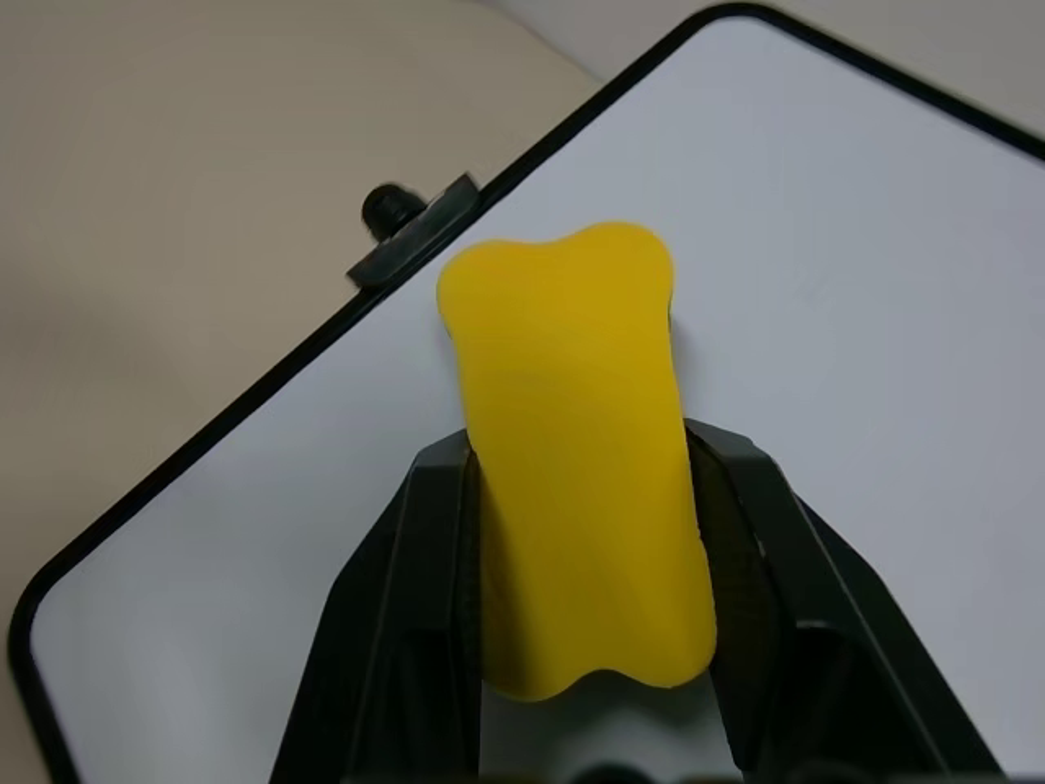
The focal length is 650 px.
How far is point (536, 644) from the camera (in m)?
0.083
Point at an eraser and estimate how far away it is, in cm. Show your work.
Location: (572, 492)
Opposite edges: (550, 241), (601, 669)
Size in the image = √((601 - 550)² + (669 - 241)²) = 431 px
Physical size ≈ 6.2 cm
Distance = focal length · physical size / size in the image = 650 · 6.2 / 431 = 9.4 cm
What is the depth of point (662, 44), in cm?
14.0
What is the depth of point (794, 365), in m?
0.109
